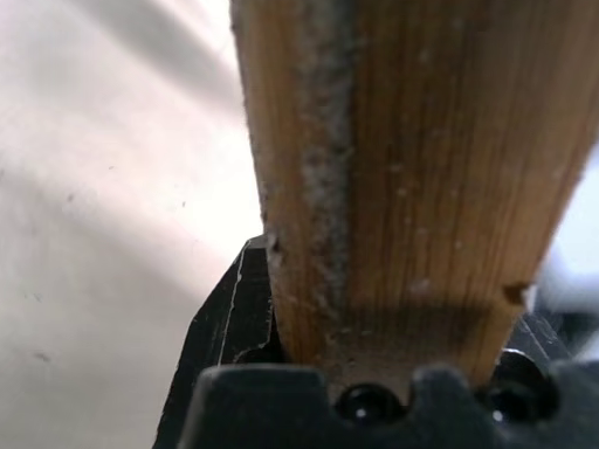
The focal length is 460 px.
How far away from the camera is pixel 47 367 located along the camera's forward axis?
0.499 feet

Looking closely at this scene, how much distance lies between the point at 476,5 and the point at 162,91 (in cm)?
24.2

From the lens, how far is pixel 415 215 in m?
0.061

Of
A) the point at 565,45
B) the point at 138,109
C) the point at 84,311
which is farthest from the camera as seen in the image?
the point at 138,109

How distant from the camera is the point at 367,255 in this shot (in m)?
0.065

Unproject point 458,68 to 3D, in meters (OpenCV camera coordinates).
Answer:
(0.017, -0.017, 0.049)

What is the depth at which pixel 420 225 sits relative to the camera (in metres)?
0.062

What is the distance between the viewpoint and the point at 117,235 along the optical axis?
197 millimetres

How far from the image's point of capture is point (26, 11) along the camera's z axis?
217mm

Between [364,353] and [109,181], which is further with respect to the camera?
[109,181]

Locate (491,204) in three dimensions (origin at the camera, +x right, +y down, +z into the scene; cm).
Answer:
(2.5, -0.3, 6.0)

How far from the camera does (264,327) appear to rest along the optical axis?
0.229 feet

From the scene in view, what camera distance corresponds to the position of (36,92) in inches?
7.88

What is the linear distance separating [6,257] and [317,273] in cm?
13.8

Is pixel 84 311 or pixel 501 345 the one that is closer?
pixel 501 345

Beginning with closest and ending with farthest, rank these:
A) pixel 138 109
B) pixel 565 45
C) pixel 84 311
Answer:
pixel 565 45 → pixel 84 311 → pixel 138 109

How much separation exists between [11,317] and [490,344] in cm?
15.0

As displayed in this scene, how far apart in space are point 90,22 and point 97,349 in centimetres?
17.3

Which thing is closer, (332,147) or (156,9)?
(332,147)

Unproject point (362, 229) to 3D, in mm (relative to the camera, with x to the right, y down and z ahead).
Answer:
(8, 1, 62)

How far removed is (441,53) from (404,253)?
0.027m

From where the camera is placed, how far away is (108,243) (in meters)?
0.192

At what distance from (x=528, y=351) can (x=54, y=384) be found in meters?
0.145
